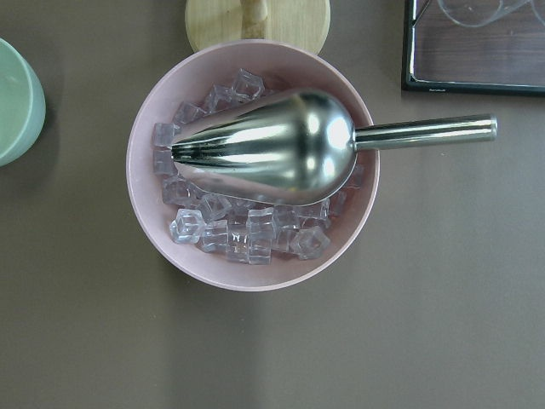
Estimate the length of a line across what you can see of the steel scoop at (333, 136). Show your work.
Actual span ≈ 7.0 cm
Edges: (318, 90), (347, 177)
Span in pixels = √((347 - 318)² + (177 - 90)²) = 92 px
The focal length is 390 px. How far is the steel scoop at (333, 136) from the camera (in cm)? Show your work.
Depth = focal length × actual span / span in pixels = 390 × 7.0 / 92 = 29.7 cm
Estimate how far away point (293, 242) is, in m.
0.343
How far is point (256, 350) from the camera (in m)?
0.398
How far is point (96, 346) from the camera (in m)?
0.405
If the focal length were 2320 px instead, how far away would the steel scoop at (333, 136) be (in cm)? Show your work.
Depth = focal length × actual span / span in pixels = 2320 × 7.0 / 92 = 176.5 cm
